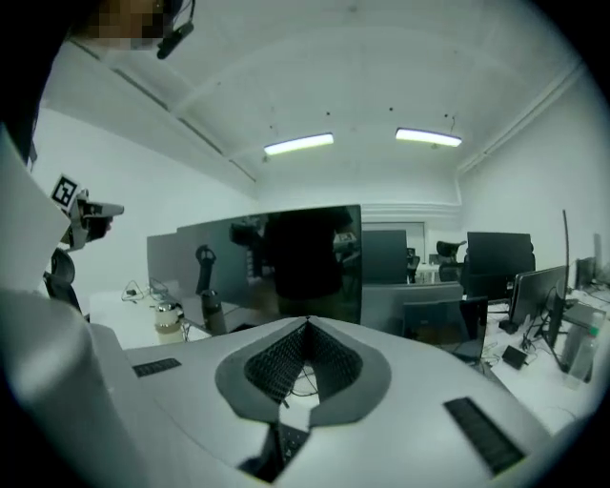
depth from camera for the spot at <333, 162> 336 cm
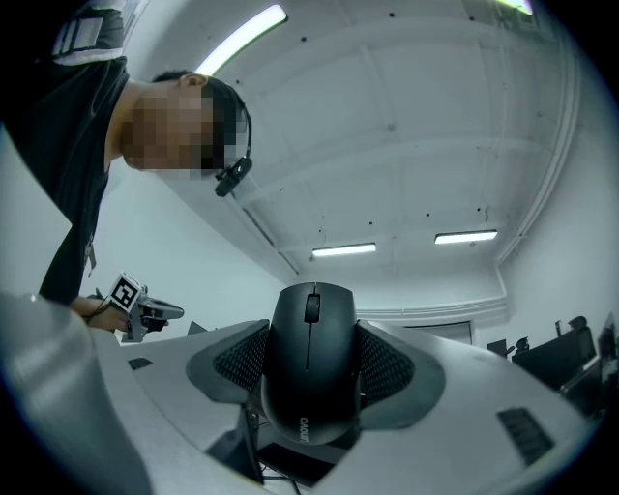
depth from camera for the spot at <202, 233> 207 cm
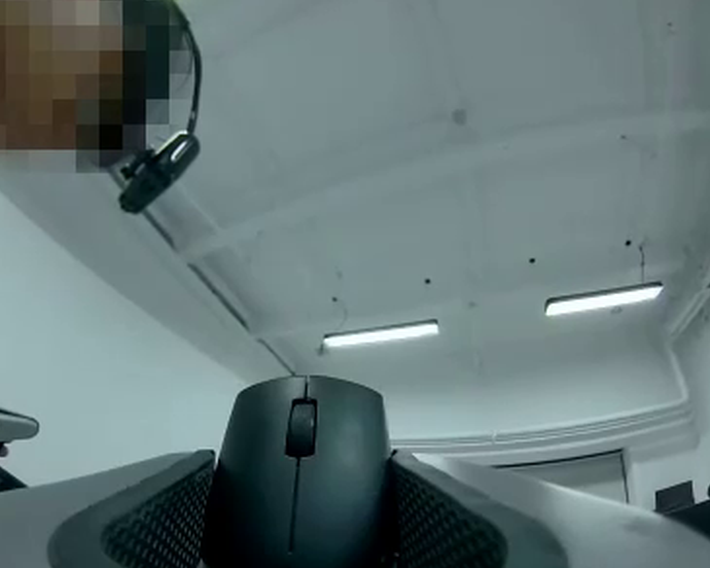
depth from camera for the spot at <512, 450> 314 cm
